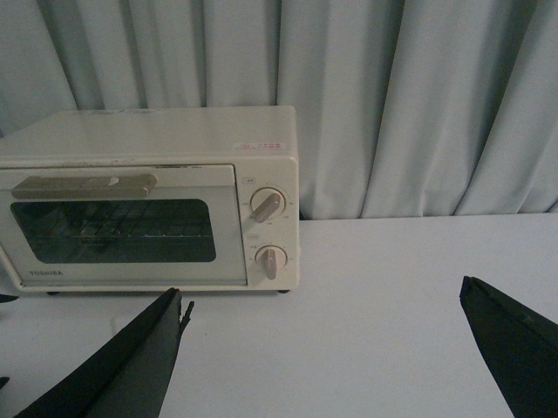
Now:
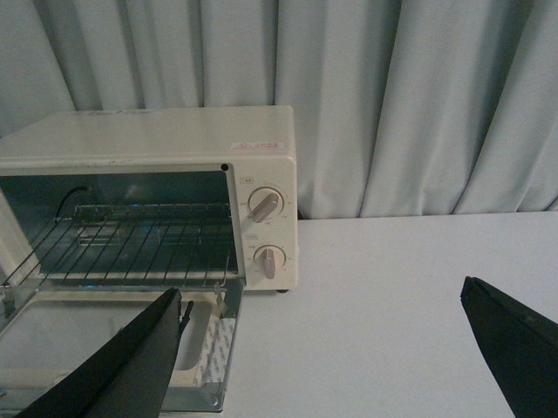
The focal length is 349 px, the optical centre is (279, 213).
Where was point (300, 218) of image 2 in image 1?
[301, 218]
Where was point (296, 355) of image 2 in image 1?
[297, 356]
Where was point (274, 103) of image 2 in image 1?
[276, 103]
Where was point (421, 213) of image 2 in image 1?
[422, 214]
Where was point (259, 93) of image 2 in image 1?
[261, 93]
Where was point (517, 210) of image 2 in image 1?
[518, 211]
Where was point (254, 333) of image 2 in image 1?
[255, 333]
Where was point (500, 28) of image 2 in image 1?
[503, 30]
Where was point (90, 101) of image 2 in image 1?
[92, 100]
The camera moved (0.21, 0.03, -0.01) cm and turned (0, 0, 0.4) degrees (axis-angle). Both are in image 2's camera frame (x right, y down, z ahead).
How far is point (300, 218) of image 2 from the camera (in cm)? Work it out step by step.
In image 1: (301, 218)
Lens distortion: small
Without the rotation = (301, 218) rotated by (0, 0, -0.4) degrees = (301, 218)
Disparity in x = 301 - 300 = 1 px, too small to triangulate
Depth by eye ≈ 61.2 cm
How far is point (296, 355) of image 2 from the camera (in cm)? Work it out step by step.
In image 1: (297, 356)
Lens distortion: small
Without the rotation = (297, 356) rotated by (0, 0, -0.4) degrees = (298, 356)
Disparity in x = 298 - 296 = 2 px, too small to triangulate
Depth by eye ≈ 37.7 cm
